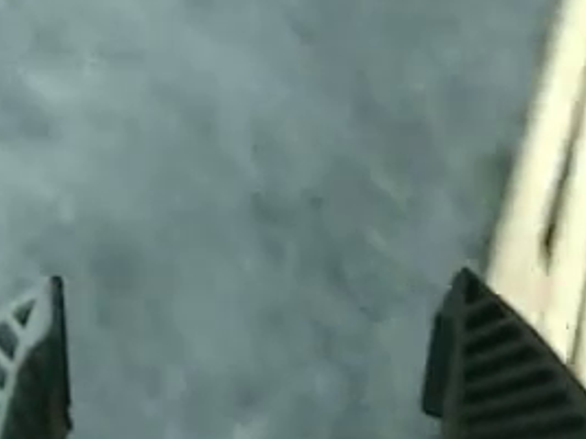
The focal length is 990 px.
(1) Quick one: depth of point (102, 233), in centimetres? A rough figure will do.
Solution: 13 cm
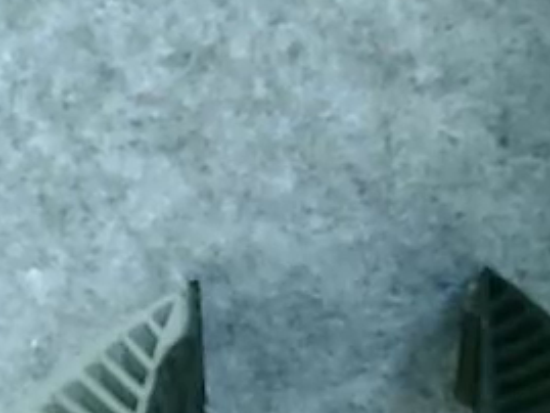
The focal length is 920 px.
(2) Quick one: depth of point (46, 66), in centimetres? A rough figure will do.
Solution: 12 cm
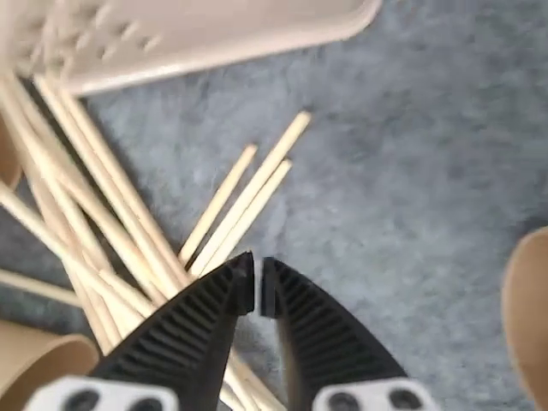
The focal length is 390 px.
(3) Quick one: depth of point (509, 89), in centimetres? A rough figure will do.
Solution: 16 cm
